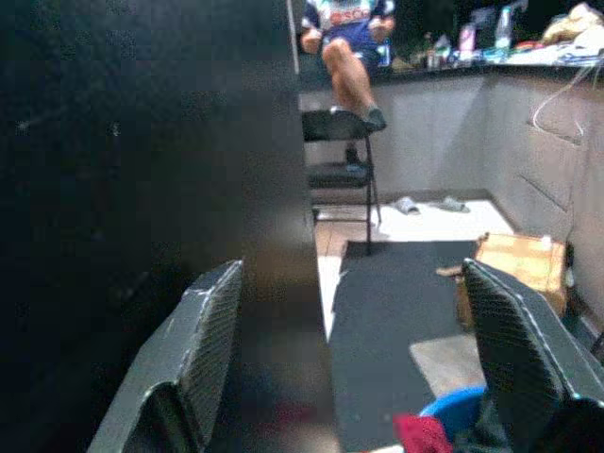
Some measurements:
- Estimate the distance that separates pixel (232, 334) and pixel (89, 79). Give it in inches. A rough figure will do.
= 3
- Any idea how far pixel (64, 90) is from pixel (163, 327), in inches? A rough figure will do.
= 2
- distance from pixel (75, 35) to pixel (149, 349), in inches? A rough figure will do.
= 3
